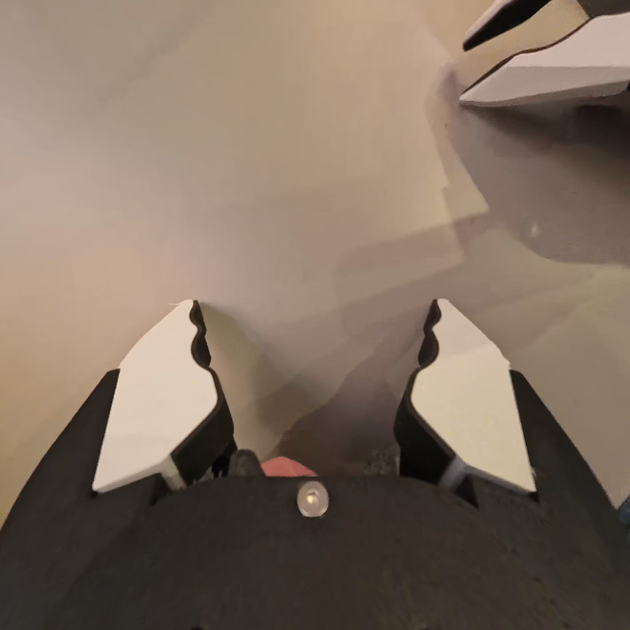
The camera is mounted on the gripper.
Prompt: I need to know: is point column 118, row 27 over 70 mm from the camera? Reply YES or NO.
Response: YES

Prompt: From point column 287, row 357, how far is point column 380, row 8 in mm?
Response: Approximately 200 mm.

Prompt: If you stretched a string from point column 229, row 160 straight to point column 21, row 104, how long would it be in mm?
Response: I'd say 119 mm.

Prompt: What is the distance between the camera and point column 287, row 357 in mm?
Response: About 136 mm from the camera.

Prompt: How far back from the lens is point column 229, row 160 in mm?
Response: Around 143 mm.

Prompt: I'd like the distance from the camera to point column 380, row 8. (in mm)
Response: 148 mm from the camera.

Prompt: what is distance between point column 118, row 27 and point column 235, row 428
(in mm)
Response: Approximately 229 mm.

